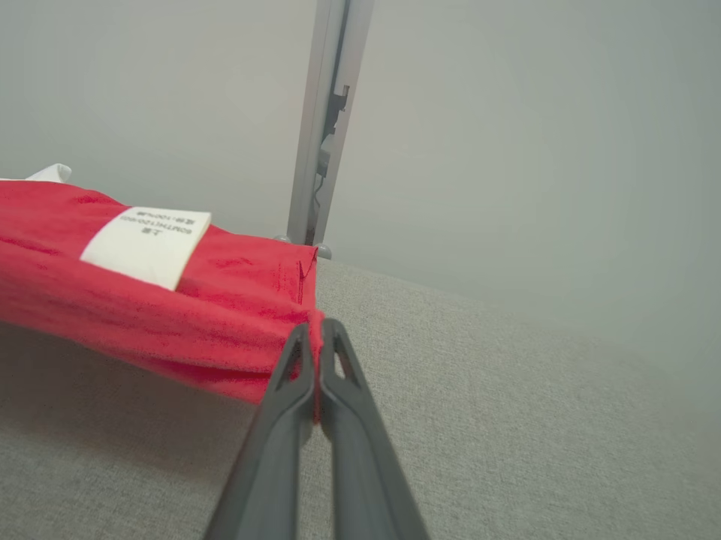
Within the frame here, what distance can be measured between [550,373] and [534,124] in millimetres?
379

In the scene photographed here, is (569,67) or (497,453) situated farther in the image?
(569,67)

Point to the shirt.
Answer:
[19, 248]

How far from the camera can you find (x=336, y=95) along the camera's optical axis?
570 millimetres

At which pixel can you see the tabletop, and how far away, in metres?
[508,412], 0.250 metres

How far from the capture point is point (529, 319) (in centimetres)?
38.1

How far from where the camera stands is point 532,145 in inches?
22.02

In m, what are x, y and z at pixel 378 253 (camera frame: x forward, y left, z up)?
(0.670, -0.030, 0.028)

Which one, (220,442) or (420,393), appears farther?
(420,393)

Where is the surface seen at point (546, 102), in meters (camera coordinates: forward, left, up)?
(0.535, -0.242, 0.220)

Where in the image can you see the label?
[147,244]

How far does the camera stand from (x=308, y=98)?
56.9cm

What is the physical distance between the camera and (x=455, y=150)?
576mm

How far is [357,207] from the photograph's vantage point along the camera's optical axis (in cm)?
63.8

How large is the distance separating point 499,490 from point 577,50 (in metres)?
0.53

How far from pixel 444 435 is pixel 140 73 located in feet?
2.22

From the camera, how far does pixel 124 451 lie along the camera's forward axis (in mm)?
151

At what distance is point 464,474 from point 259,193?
1.825 feet

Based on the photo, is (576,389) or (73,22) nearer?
(576,389)

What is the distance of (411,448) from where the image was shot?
0.20 m
